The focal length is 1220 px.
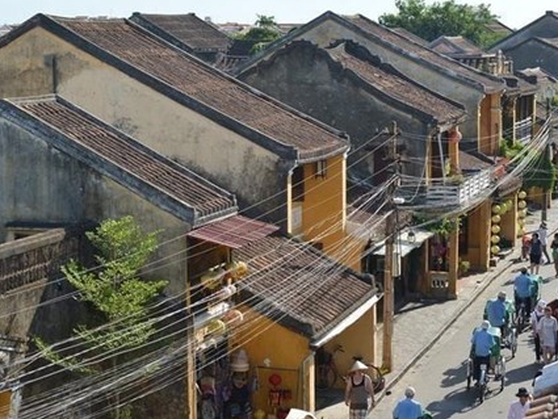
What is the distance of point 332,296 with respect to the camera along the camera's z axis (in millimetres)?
23021

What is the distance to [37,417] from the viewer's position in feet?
56.5

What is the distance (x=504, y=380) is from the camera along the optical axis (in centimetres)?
2465

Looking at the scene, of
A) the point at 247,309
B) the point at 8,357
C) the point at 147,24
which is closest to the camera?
the point at 8,357

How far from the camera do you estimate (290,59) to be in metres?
31.2

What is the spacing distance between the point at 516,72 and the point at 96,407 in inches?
1407

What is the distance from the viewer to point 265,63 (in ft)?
102

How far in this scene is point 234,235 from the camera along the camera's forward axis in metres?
19.3

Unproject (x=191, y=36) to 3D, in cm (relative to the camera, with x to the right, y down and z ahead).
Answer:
(-465, -918, 6490)

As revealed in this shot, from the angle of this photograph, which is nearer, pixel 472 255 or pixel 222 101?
pixel 222 101

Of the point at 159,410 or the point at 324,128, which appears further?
the point at 324,128

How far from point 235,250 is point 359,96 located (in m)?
10.1

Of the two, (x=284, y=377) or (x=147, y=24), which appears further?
(x=147, y=24)

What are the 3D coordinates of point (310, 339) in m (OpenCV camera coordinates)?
(0.54, 2.21, 20.70)

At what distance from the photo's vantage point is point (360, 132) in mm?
31347

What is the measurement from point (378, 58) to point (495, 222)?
6644 mm

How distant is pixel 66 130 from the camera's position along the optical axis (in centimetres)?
1925

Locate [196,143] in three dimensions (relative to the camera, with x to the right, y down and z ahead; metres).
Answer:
(-1.58, -1.25, 23.36)

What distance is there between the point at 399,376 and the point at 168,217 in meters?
9.10

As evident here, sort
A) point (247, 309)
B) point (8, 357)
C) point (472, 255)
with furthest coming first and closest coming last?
1. point (472, 255)
2. point (247, 309)
3. point (8, 357)

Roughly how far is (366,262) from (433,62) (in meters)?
10.7

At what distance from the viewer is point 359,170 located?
31.6 m

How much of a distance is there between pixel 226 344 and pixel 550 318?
7.31 m
